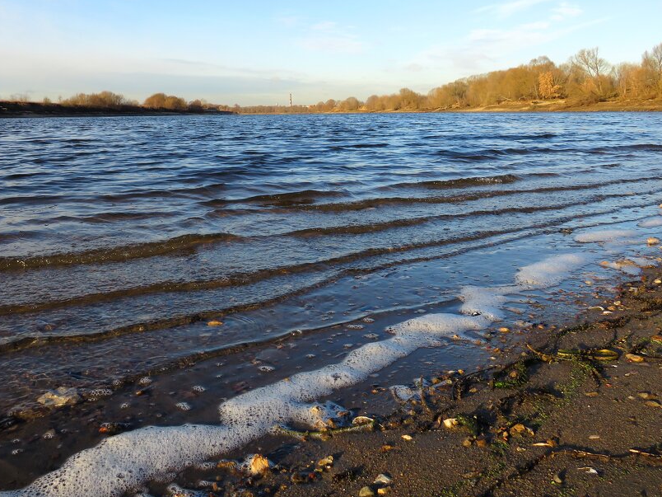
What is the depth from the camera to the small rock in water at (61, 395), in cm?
270.3
